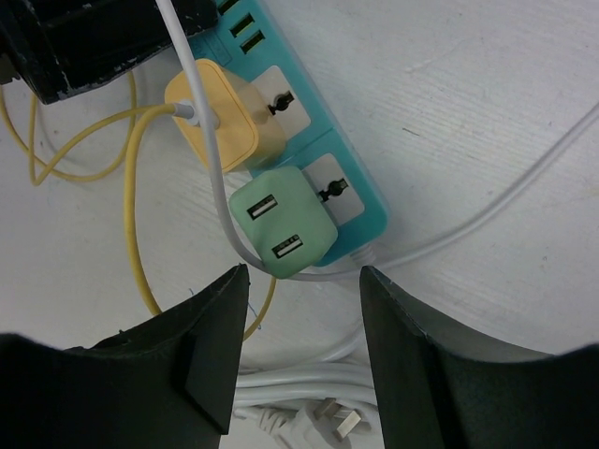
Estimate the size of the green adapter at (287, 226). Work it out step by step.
Physical size ≈ 3.9 cm
Edge pixels: (257, 177), (311, 264)
Size in the image = √((311 − 257)² + (264 − 177)²) = 102 px
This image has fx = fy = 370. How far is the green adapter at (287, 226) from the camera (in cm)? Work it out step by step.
Distance from the camera = focal length × physical size ÷ size in the image = 370 × 3.9 ÷ 102 = 14.1 cm
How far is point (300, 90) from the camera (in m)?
0.174
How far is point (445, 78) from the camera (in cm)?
18.5
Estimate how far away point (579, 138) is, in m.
0.176
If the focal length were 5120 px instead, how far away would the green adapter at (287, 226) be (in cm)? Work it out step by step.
Distance from the camera = focal length × physical size ÷ size in the image = 5120 × 3.9 ÷ 102 = 195.8 cm
